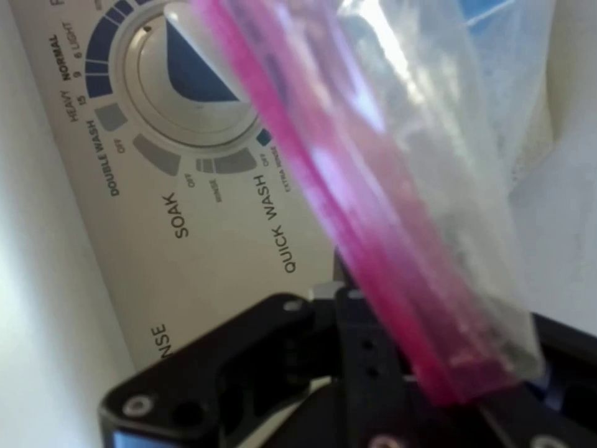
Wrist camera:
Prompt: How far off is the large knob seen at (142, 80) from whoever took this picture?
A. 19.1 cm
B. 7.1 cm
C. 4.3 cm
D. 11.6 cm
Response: A

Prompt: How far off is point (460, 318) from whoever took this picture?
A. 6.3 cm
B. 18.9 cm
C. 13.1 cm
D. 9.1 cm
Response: D

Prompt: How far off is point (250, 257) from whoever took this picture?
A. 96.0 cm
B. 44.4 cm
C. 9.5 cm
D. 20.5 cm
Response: D

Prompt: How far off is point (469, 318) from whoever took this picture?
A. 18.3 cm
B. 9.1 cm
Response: B

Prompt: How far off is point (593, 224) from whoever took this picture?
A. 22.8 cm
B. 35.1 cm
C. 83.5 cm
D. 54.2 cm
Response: A

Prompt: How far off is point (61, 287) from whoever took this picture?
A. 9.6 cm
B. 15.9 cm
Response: B

